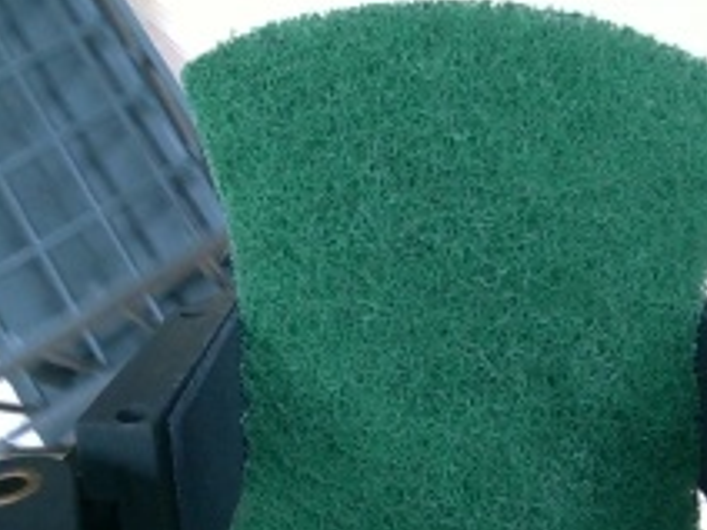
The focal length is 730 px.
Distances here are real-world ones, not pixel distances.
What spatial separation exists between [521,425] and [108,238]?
202 mm

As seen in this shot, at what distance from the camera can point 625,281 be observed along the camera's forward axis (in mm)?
84

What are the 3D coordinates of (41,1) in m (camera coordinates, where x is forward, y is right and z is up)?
(0.282, -0.113, 0.096)

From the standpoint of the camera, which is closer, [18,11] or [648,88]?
[648,88]

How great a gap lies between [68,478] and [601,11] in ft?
0.885

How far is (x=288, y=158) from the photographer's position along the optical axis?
3.44 inches

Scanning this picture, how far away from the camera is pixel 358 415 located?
0.279 feet

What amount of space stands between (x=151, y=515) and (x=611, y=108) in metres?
0.067

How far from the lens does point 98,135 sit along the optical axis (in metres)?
0.266

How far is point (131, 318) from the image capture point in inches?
8.72

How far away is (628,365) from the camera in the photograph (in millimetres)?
84

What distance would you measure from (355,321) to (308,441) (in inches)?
0.63

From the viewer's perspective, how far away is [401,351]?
85 mm

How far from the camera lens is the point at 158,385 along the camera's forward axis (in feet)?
0.251

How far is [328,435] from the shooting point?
8.6 cm

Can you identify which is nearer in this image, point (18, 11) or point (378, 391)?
point (378, 391)

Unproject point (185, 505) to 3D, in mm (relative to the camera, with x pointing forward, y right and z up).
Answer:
(72, -17, -24)

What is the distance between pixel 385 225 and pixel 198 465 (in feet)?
0.111

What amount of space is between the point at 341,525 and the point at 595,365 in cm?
3.6

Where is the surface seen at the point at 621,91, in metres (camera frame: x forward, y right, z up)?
(0.084, 0.032, 0.020)
